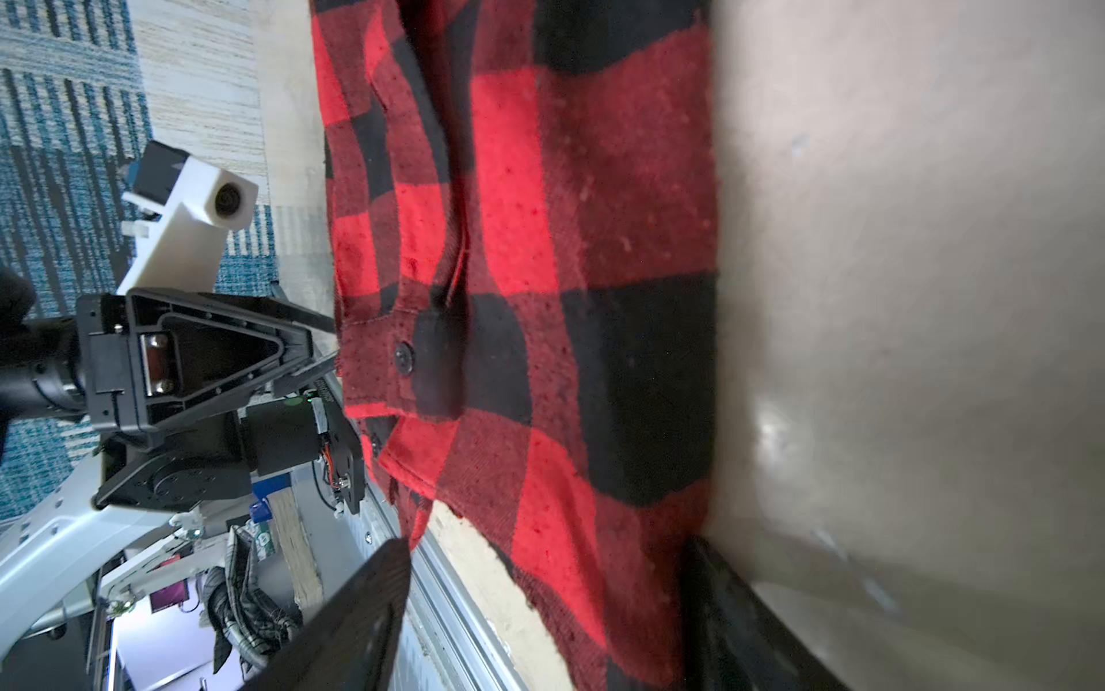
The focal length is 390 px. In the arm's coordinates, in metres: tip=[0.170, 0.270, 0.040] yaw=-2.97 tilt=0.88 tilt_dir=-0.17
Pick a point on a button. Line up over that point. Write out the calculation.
Button: at (404, 353)
Going straight down, the gripper lands at: (564, 547)
Offset right in the image ≈ -0.085 m
Offset up in the image ≈ 0.033 m
Image right, in the arm's axes = (cos(yaw), sin(yaw)) = (cos(-2.97), sin(-2.97)) = (-0.985, -0.171)
Image up, in the arm's axes = (-sin(yaw), cos(yaw)) = (0.171, -0.985)
Move = offset right * image right + offset up * image up = -0.085 * (-0.985, -0.171) + 0.033 * (0.171, -0.985) = (0.089, -0.018) m
New position = tip + move = (0.170, 0.270) + (0.089, -0.018) = (0.259, 0.252) m
Distance to move = sqrt(0.089^2 + (-0.018)^2) = 0.091 m
Lined up to begin with (within 0.02 m)? 0.091 >= 0.02, so no
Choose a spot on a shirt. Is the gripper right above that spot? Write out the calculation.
Shirt: at (524, 195)
Going straight down, the gripper lands at: (564, 547)
Offset right in the image ≈ -0.008 m
Offset up in the image ≈ 0.081 m
Image right, in the arm's axes = (cos(yaw), sin(yaw)) = (cos(-2.97), sin(-2.97)) = (-0.985, -0.171)
Image up, in the arm's axes = (-sin(yaw), cos(yaw)) = (0.171, -0.985)
Move = offset right * image right + offset up * image up = -0.008 * (-0.985, -0.171) + 0.081 * (0.171, -0.985) = (0.022, -0.078) m
New position = tip + move = (0.170, 0.270) + (0.022, -0.078) = (0.192, 0.192) m
Distance to move = sqrt(0.022^2 + (-0.078)^2) = 0.081 m
Lined up (within 0.02 m)? 0.081 >= 0.02, so no
